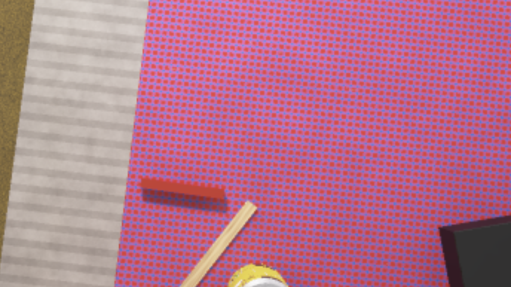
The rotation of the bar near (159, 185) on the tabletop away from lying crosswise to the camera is 8°.
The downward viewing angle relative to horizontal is 85°.
